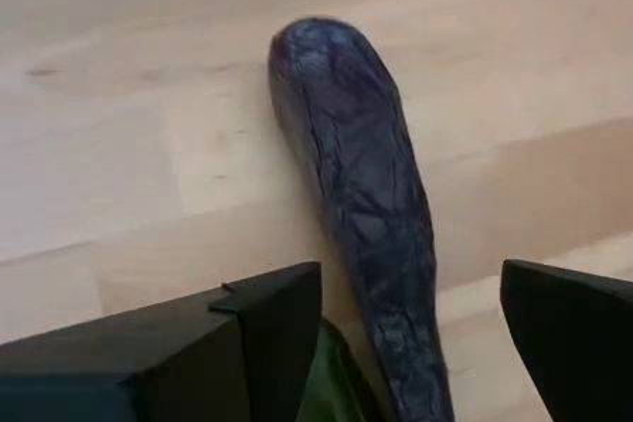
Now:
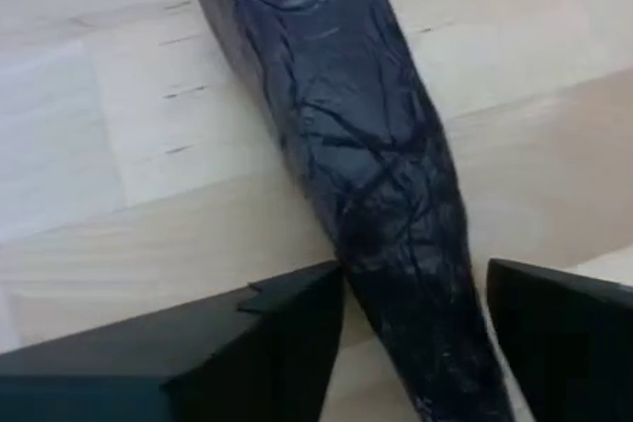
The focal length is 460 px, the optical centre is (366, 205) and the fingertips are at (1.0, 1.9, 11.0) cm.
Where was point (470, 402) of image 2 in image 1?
[425, 386]
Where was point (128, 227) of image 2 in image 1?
[185, 232]
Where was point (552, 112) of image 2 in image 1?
[490, 163]
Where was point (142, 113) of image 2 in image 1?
[196, 149]
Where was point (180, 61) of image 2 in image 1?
[227, 110]
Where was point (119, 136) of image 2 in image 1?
[179, 165]
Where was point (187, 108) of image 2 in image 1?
[230, 146]
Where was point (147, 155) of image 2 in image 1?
[201, 180]
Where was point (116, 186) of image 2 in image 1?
[176, 202]
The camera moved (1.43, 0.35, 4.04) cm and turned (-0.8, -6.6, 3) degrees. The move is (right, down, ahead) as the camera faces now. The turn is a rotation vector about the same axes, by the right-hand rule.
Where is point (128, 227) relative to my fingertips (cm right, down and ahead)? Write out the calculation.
In image 1: (185, 232)
Lens distortion: small
Without the rotation = (185, 232) rotated by (0.8, 6.6, -3) degrees = (245, 232)
Shift in x = 245 − 128 = 117 px
Pixels from centre = 245 − 366 = -121 px
Depth = (focal length × move right − pixels from centre × move ahead) / shift = (460 × 1.43 − (-121) × 4.04) / 117 = (657.8 − (-488.84)) / 117 = 1146.64 / 117 = 9.8 cm
Right of the camera = (x − centre x) × depth / focal length = (128 − 366) × 9.8 / 460 = -5.1 cm
Down from the camera = (y − centre y) × depth / focal length = (227 − 205) × 9.8 / 460 = 0.5 cm
From the fingertips = (right, down, depth) − fingertips = (-5.1, 0.5, 9.8) − (1.0, 1.9, 11.0) = (-6.1, -1.4, -1.2) cm
Would the fingertips close on that exact spot? no
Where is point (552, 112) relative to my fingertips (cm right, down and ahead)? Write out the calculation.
In image 1: (490, 163)
Lens distortion: small
Without the rotation = (490, 163) rotated by (0.8, 6.6, -3) degrees = (546, 147)
Shift in y = 147 − 112 = 35 px
Pixels from centre = 147 − 205 = -58 px
Depth = (focal length × move down − pixels from centre × move ahead) / shift = (460 × 0.35 − (-58) × 4.04) / 35 = (161 − (-234.32)) / 35 = 395.32 / 35 = 11.3 cm
Right of the camera = (x − centre x) × depth / focal length = (552 − 366) × 11.3 / 460 = 4.6 cm
Down from the camera = (y − centre y) × depth / focal length = (112 − 205) × 11.3 / 460 = -2.3 cm
From the fingertips = (right, down, depth) − fingertips = (4.6, -2.3, 11.3) − (1.0, 1.9, 11.0) = (3.6, -4.2, 0.3) cm
Would the fingertips close on that exact spot? no
